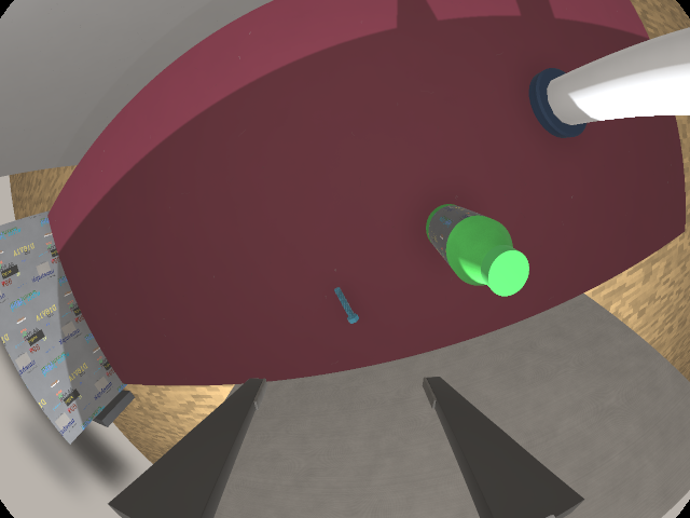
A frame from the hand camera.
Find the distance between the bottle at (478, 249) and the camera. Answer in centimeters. About 16cm from the camera.
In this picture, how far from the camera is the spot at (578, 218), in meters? Somewhere near 0.25m.
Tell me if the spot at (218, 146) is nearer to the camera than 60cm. Yes
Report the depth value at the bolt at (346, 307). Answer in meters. Roughly 0.31m from the viewpoint.
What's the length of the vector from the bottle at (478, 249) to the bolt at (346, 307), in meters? roughly 0.19m
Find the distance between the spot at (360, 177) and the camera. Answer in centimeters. That's 27cm.
